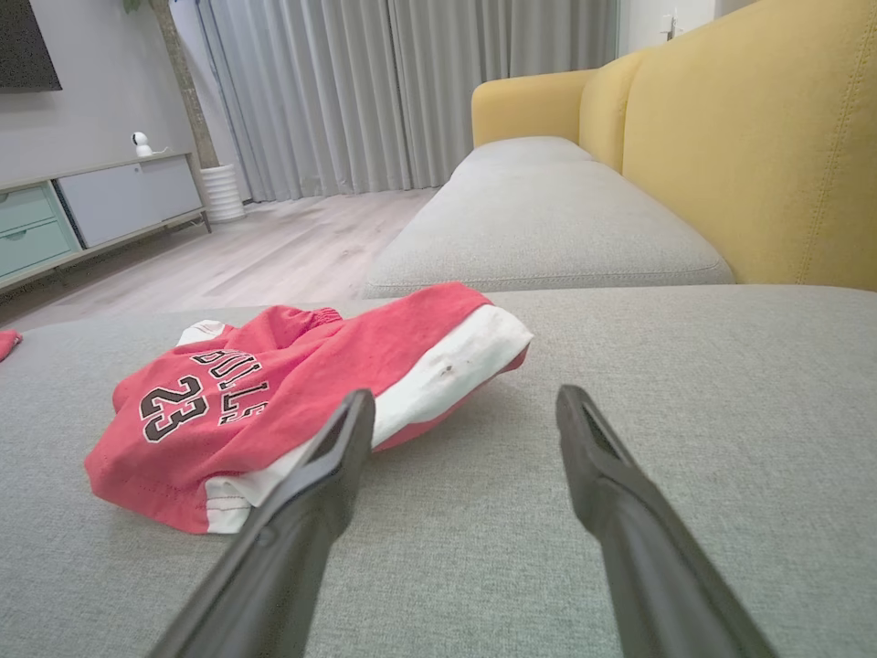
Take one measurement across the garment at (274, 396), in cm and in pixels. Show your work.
Actual size ≈ 22.2 cm
Endpoints: (94, 493), (474, 290)
Size in the image = √((474 − 94)² + (493 − 290)²) = 431 px
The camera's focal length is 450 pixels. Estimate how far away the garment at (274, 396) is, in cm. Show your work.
Depth = focal length × actual size / size in the image = 450 × 22.2 / 431 = 23.2 cm
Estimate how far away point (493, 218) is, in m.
0.803
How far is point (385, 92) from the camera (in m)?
3.443
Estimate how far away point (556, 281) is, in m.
0.629
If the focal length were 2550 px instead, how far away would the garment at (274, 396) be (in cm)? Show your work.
Depth = focal length × actual size / size in the image = 2550 × 22.2 / 431 = 131.3 cm
